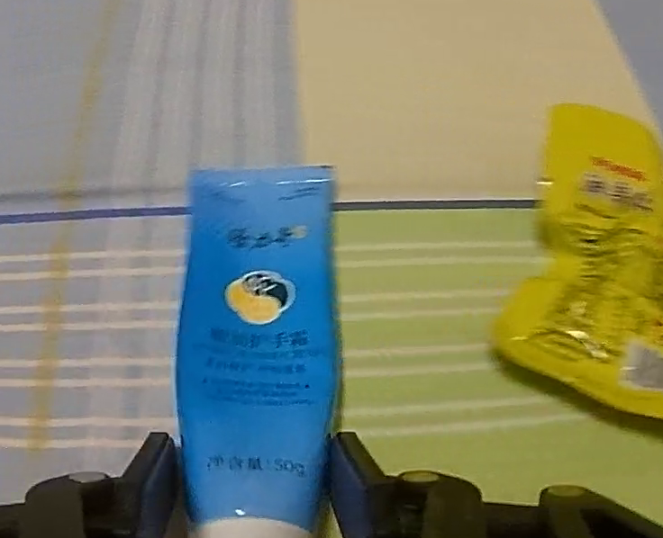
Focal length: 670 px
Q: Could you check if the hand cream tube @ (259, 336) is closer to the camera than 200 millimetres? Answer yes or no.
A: yes
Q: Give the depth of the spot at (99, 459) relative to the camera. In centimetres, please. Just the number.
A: 16.1
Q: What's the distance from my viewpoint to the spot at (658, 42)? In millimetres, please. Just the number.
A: 279
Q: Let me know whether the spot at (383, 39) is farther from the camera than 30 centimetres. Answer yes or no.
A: no
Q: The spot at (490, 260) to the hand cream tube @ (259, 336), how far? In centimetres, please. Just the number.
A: 8.2
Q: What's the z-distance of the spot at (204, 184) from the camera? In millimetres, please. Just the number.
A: 204
